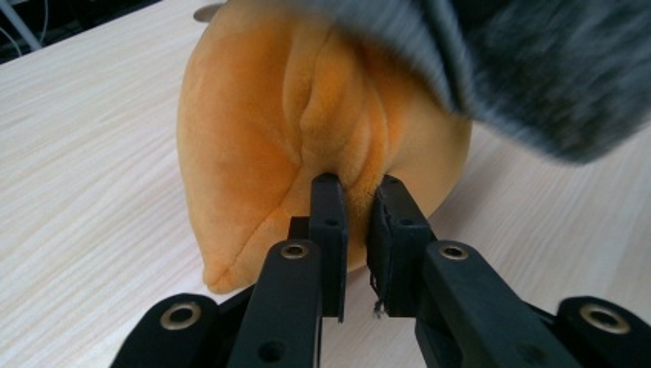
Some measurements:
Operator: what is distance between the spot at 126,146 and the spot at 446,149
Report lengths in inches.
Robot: It comes to 8.8in.
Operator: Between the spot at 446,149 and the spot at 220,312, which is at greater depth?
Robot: The spot at 446,149 is the more distant one.
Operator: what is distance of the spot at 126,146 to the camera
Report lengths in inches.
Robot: That's 9.5in.
